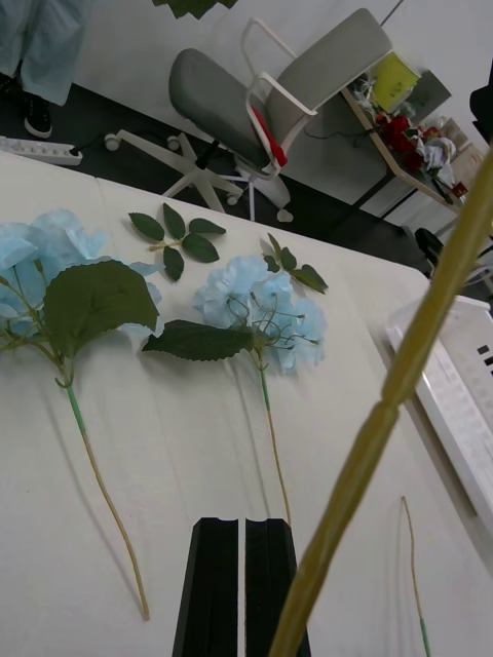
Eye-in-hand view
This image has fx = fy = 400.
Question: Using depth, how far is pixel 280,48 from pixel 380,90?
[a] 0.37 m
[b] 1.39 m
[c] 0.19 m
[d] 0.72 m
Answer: [d]

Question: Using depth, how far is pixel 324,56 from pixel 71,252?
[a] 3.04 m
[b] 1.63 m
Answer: [b]

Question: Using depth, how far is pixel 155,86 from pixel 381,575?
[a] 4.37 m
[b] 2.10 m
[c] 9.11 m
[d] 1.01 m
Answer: [b]

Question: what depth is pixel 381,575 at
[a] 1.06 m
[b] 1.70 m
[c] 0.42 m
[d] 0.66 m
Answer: [c]

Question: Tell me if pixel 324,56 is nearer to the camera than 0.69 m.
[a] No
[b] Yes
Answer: [a]

